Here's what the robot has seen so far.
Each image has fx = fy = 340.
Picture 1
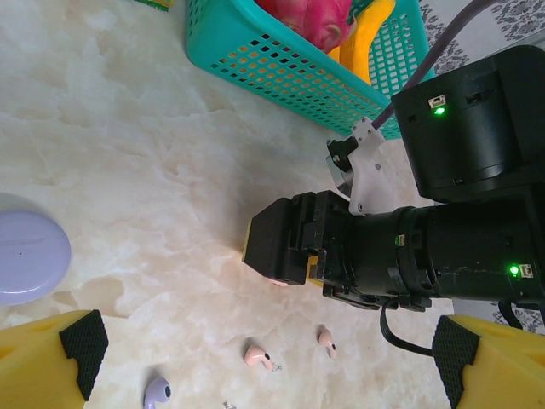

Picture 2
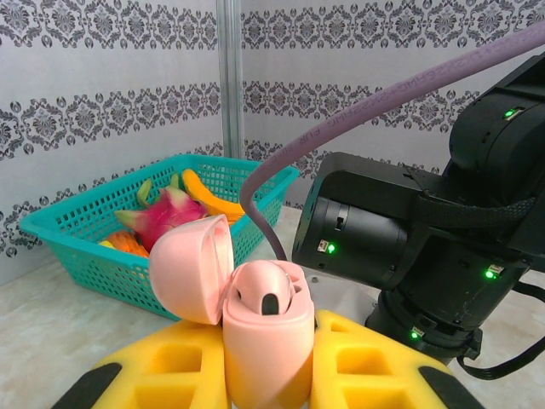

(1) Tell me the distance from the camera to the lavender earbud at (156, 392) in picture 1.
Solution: 8.2 in.
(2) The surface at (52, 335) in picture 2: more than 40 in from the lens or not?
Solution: No.
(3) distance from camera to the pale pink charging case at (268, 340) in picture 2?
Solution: 2.6 in.
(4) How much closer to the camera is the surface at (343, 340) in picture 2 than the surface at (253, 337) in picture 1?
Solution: 8.1 in.
